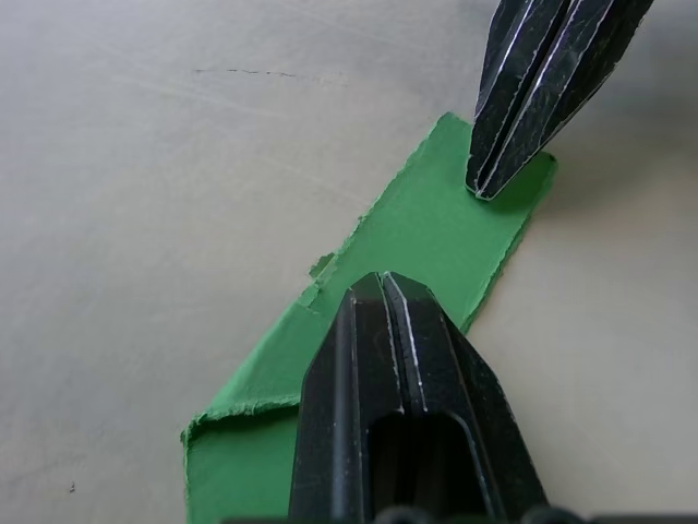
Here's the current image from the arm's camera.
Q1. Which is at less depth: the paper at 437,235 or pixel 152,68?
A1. The paper at 437,235

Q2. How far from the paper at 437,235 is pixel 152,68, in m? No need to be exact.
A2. About 0.11m

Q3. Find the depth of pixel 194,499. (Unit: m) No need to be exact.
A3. About 0.08m

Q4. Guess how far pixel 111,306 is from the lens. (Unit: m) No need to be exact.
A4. About 0.10m

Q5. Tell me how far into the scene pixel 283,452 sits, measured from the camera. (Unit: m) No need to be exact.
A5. About 0.08m

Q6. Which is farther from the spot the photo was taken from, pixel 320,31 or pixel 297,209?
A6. Pixel 320,31

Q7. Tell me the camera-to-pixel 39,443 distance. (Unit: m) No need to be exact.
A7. About 0.09m

